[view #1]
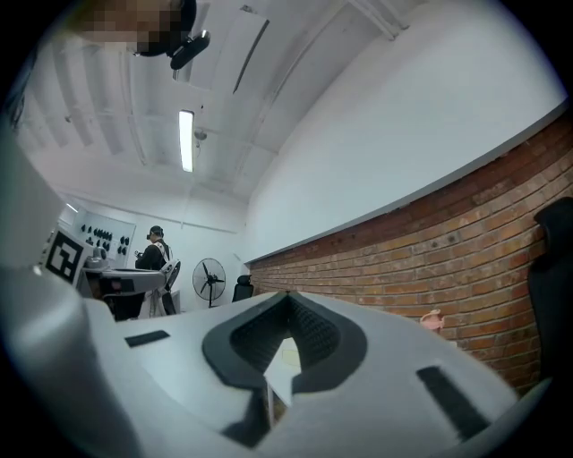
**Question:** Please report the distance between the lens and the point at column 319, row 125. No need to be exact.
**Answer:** About 1.2 m from the camera.

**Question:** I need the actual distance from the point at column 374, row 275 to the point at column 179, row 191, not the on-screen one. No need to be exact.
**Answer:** They're about 3.7 m apart.

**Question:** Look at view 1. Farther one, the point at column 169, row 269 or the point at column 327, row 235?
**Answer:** The point at column 169, row 269 sits farther back.

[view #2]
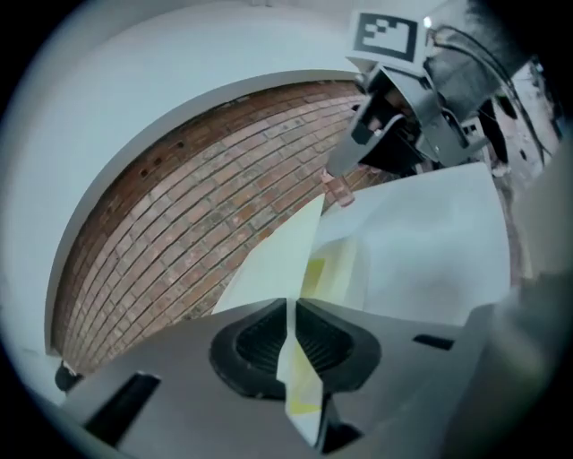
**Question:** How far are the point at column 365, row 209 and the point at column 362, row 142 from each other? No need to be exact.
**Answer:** They're about 0.4 m apart.

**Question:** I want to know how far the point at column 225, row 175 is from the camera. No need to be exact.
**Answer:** 0.5 m.

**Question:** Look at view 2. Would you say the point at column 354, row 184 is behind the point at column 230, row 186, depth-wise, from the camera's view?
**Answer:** Yep

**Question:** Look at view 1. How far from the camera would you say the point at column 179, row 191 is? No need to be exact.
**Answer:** It's 2.5 m away.

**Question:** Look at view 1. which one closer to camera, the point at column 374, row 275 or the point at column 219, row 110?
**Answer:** The point at column 374, row 275 sits closer.

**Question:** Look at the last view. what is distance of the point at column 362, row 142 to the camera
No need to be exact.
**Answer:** It's about 0.1 m away.

